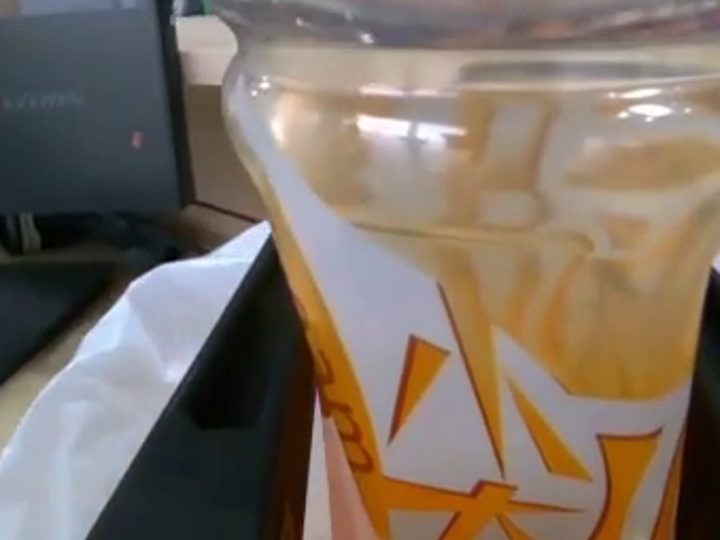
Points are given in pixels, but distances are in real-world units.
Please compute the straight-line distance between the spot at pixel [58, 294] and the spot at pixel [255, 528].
~18.9 in

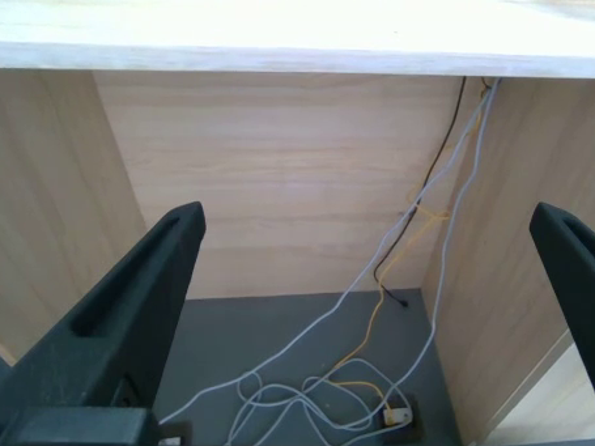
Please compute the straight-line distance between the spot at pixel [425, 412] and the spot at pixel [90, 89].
~39.8 in

